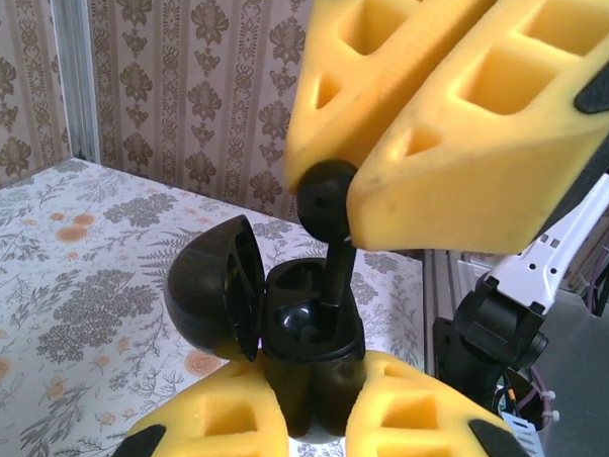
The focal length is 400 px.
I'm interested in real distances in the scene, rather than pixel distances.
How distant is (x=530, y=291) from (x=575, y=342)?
31.5 centimetres

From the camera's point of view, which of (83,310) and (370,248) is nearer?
(370,248)

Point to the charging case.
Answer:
(308, 339)

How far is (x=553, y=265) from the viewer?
374 mm

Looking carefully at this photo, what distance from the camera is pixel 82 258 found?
545 millimetres

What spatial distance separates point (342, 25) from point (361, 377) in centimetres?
6.7

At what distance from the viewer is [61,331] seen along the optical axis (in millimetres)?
439

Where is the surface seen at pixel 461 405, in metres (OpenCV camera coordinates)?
(0.026, 0.030, 0.065)

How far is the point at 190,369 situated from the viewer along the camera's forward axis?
0.429 m

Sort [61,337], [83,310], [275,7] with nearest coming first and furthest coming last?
[61,337] → [83,310] → [275,7]

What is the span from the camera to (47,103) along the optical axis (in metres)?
0.733

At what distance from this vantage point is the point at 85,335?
0.440m

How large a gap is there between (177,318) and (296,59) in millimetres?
658

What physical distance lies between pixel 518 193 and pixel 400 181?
0.064 ft

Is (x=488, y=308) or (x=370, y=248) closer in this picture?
(x=370, y=248)

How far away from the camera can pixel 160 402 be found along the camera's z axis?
0.391m

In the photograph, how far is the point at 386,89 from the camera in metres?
0.068

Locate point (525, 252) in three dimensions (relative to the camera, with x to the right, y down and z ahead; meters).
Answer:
(0.222, 0.024, 0.391)
